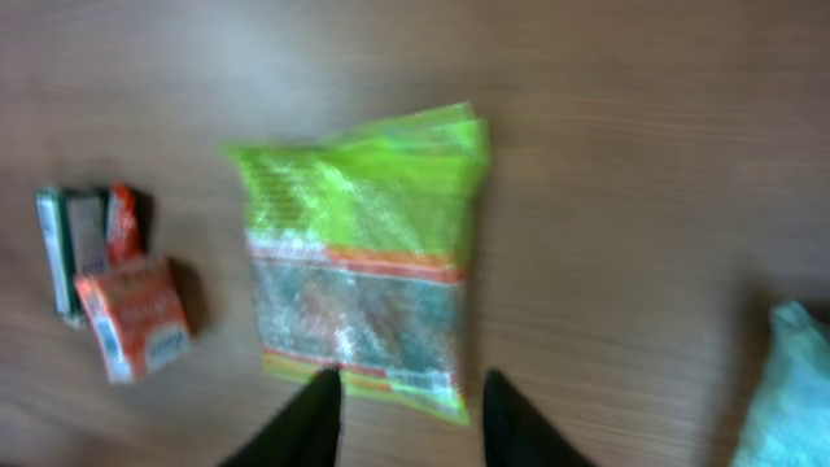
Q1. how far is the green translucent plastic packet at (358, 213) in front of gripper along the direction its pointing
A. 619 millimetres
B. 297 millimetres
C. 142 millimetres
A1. C.

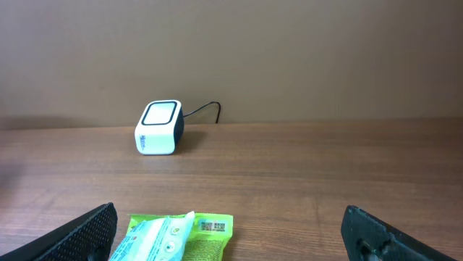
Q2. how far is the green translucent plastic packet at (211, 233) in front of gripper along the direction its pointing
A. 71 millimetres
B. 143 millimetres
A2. B.

